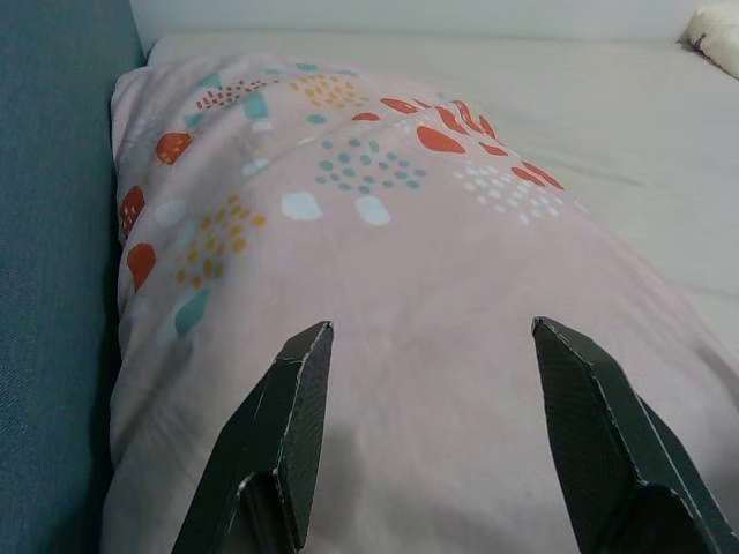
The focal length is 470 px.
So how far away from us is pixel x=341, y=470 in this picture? It's 15.3 cm away.
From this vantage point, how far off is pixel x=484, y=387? It's roughly 17.3 cm from the lens.
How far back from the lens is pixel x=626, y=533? I'd say 7.1 cm.
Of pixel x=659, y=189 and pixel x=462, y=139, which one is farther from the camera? That would be pixel x=659, y=189.
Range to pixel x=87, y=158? It's about 31.6 cm away.
